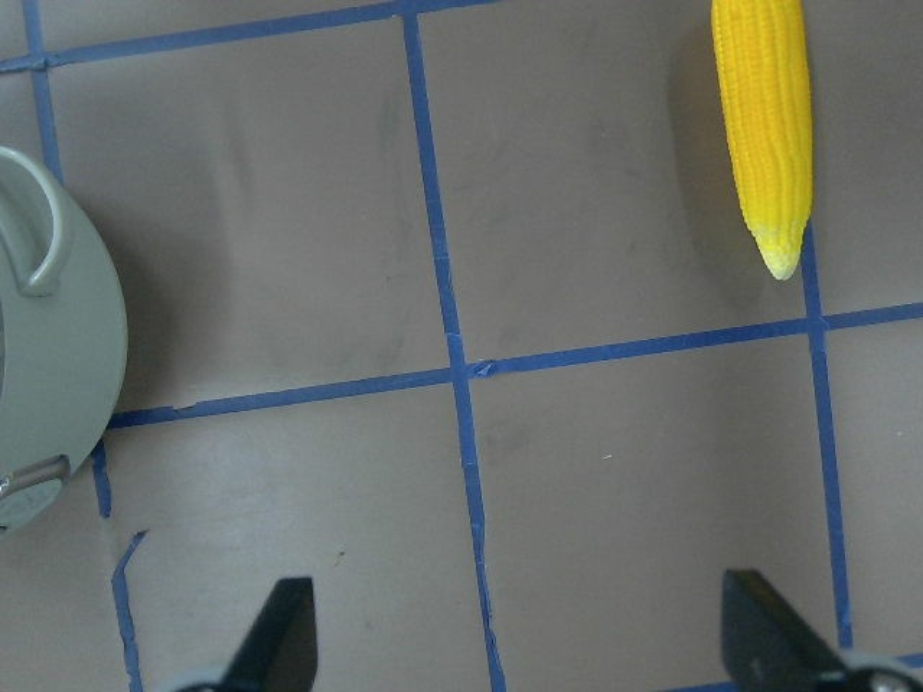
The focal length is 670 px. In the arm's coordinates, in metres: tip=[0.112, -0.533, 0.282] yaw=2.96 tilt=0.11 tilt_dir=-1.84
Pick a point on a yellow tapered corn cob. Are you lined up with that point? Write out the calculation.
Yellow tapered corn cob: at (760, 51)
Going straight down, the gripper lands at: (483, 438)
Gap right in the picture: about 0.164 m
Gap up in the picture: about 0.229 m
Picture right, in the arm's axes = (cos(yaw), sin(yaw)) = (cos(2.96), sin(2.96)) = (-0.984, 0.181)
Picture up, in the arm's axes = (-sin(yaw), cos(yaw)) = (-0.181, -0.984)
Move = gap right * picture right + gap up * picture up = 0.164 * (-0.984, 0.181) + 0.229 * (-0.181, -0.984) = (-0.203, -0.196) m
New position = tip + move = (0.112, -0.533) + (-0.203, -0.196) = (-0.091, -0.729) m
Length of the move = sqrt((-0.203)^2 + (-0.196)^2) = 0.282 m
Lined up (within 0.02 m)? 0.282 >= 0.02, so no
